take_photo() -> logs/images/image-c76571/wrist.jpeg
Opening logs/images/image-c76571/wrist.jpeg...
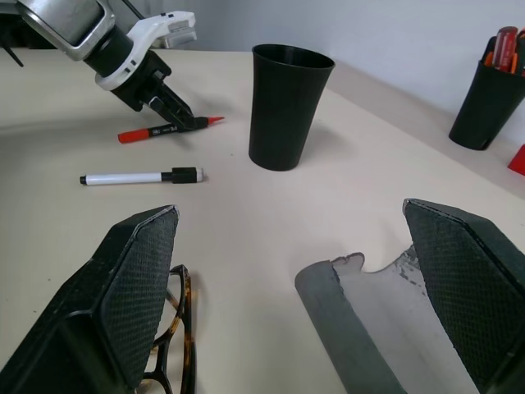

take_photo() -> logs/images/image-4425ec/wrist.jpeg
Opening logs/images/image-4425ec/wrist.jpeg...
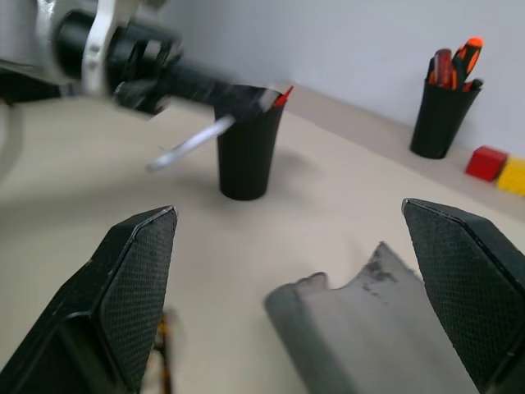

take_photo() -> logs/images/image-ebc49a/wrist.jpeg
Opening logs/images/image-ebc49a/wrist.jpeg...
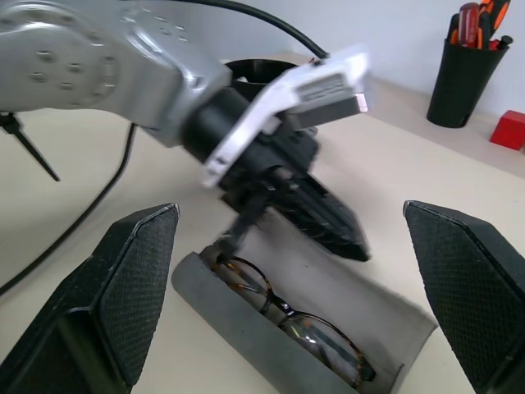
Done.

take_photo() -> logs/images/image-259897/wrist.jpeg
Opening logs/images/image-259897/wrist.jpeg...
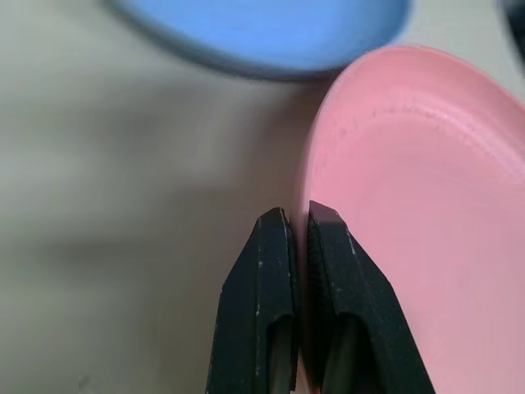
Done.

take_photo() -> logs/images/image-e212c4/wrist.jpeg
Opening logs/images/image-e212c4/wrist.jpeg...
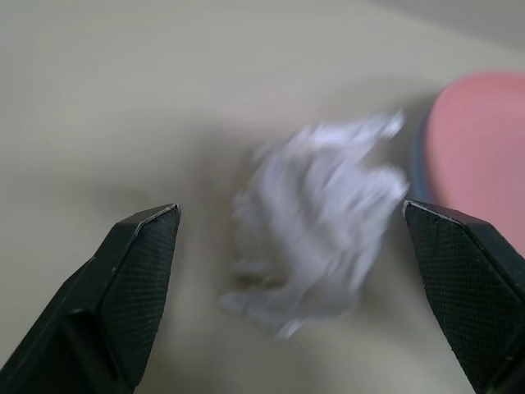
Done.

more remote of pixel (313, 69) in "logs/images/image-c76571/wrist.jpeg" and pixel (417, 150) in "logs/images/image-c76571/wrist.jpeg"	pixel (417, 150) in "logs/images/image-c76571/wrist.jpeg"
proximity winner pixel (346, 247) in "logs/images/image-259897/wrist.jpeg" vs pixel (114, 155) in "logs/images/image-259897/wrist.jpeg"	pixel (346, 247) in "logs/images/image-259897/wrist.jpeg"
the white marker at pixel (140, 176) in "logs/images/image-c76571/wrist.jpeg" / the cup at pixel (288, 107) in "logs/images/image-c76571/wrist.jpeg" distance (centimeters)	15.3
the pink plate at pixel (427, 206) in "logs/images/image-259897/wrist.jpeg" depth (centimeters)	14.6
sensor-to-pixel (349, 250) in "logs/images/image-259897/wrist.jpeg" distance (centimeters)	7.0
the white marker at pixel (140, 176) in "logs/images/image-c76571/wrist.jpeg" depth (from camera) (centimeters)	30.0
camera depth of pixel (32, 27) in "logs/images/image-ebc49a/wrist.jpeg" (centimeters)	13.9
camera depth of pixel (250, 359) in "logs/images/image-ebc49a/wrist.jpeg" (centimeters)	19.3
